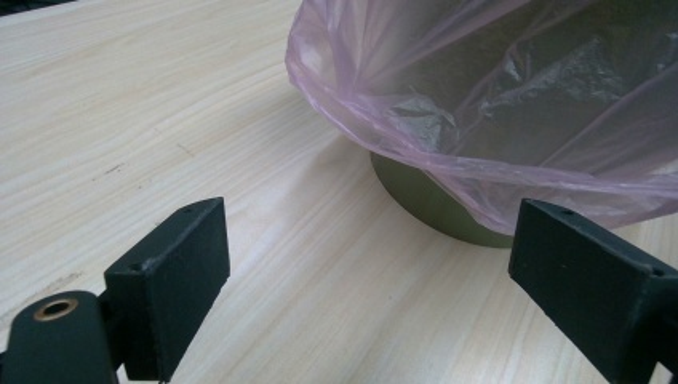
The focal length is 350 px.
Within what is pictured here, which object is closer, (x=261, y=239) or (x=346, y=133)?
(x=346, y=133)

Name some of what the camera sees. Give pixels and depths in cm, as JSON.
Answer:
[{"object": "bag", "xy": [480, 104], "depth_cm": 13.9}]

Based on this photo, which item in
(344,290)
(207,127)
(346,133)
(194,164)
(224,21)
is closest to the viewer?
(346,133)

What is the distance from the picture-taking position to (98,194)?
0.706 ft

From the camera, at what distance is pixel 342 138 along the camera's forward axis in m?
0.278

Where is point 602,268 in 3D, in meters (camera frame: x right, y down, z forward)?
(0.054, 0.016, 0.070)

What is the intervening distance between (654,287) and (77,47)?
420 millimetres

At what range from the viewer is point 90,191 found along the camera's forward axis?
216 mm

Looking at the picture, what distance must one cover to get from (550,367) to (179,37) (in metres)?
0.407

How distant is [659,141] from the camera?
12.1cm

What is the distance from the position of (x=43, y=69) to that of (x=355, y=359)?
0.339m

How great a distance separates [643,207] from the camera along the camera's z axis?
13.8 centimetres

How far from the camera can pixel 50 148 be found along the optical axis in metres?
0.235

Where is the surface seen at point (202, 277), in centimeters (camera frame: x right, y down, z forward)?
(-3.2, 2.1, 8.2)

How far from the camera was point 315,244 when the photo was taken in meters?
0.211

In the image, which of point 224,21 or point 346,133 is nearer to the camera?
point 346,133

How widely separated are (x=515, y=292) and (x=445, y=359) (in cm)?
6.5

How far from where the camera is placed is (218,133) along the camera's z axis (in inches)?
10.42
